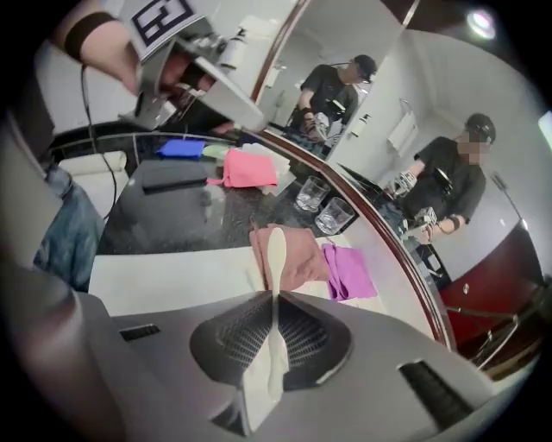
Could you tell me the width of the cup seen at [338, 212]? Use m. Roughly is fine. about 0.08 m
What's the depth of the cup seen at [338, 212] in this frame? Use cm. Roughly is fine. about 34 cm
